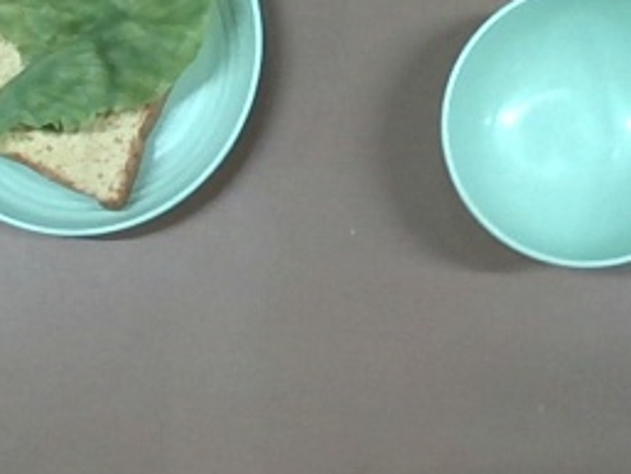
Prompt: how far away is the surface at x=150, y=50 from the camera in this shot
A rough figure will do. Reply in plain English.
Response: Depth: 492 millimetres.

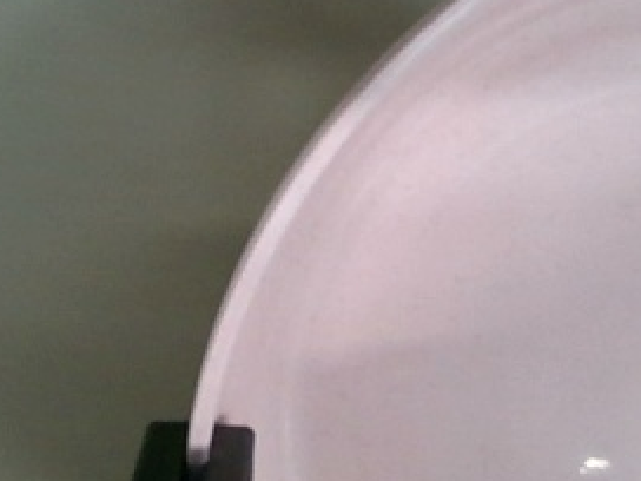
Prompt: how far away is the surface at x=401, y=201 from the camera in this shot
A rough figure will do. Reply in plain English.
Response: Depth: 173 millimetres.

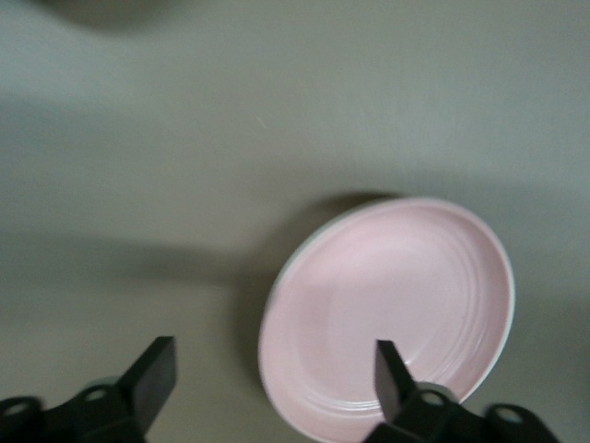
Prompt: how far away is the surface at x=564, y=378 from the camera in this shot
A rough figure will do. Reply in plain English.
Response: Depth: 334 millimetres.

